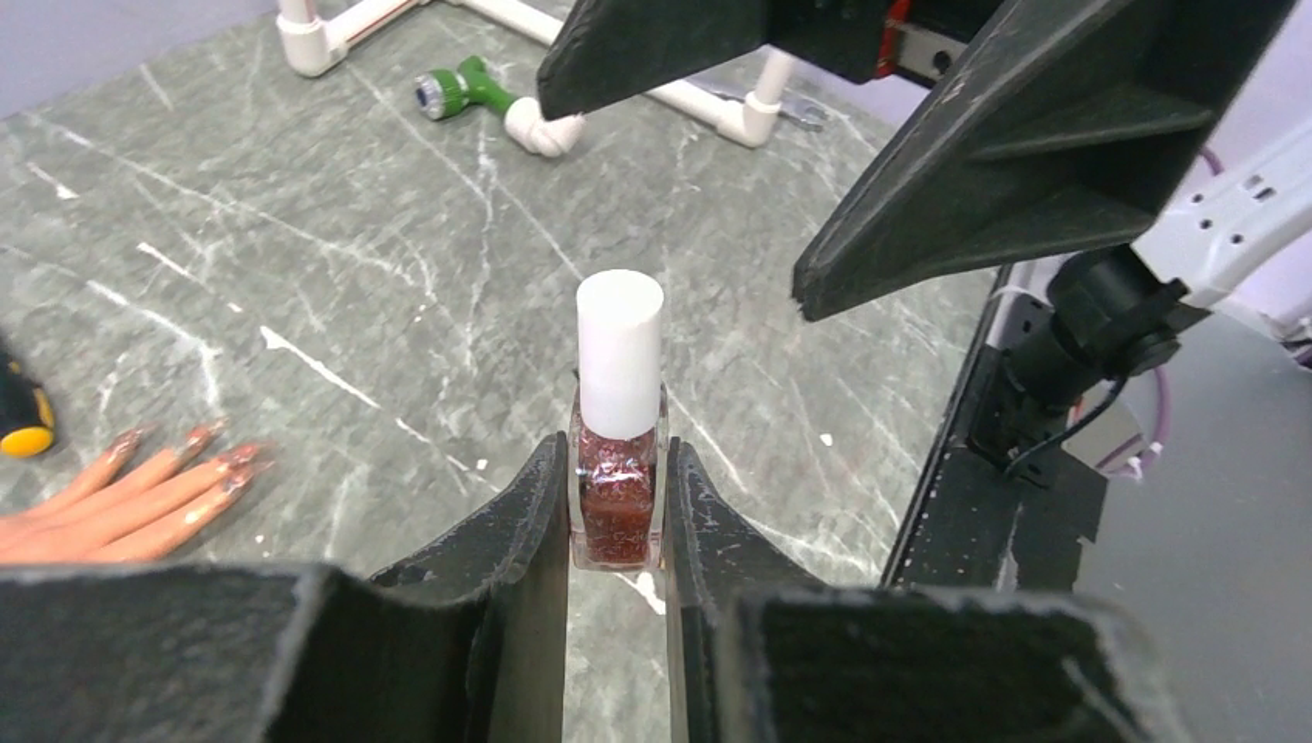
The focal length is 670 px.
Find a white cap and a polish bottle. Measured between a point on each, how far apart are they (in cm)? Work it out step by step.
White cap: pixel (621, 297), depth ≈ 11.6 cm
Polish bottle: pixel (616, 424), depth ≈ 12.9 cm
Gap across the image ≈ 2.3 cm
Depth gap = 12.9 - 11.6 = 1.3 cm
Straight-line distance = √(gap across the image² + depth gap²) = √(2.3² + 1.3²) = 2.6 cm
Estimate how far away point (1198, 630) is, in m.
0.464
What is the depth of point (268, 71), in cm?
57.6
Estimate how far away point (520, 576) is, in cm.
7.5
